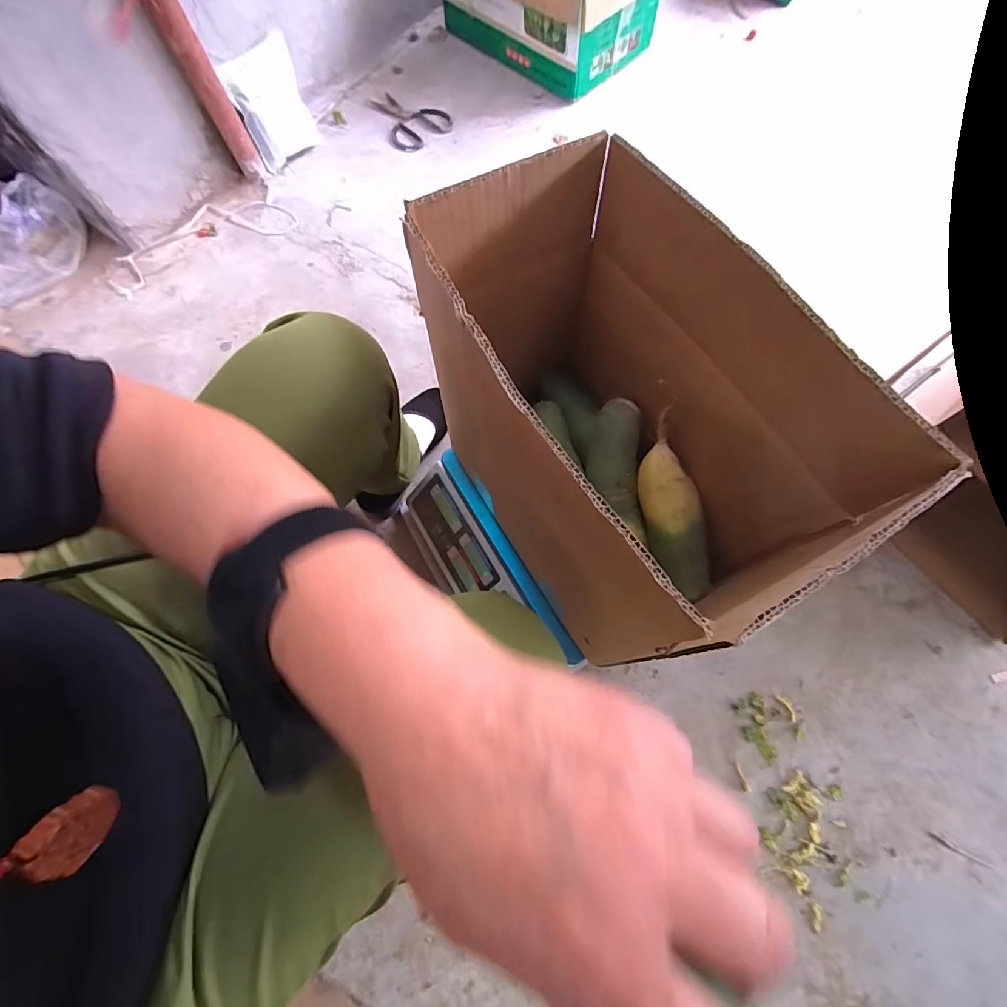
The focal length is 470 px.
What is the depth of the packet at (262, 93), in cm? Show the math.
Endpoints: (247, 50), (302, 154)
Actual size ≈ 26.9 cm
Size in pixels = √((302 - 247)² + (154 - 50)²) = 118 px
Depth = focal length × actual size / size in pixels = 470 × 26.9 / 118 = 107.1 cm
